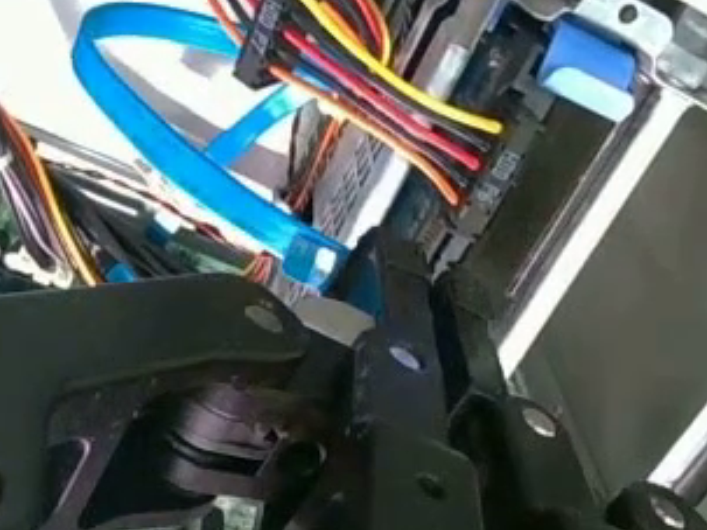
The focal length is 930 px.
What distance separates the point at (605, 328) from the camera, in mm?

Depth: 280mm.

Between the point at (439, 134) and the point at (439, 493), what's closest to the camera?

That would be the point at (439, 493).

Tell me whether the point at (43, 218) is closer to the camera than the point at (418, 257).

No.

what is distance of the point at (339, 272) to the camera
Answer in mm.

Approximately 154mm.

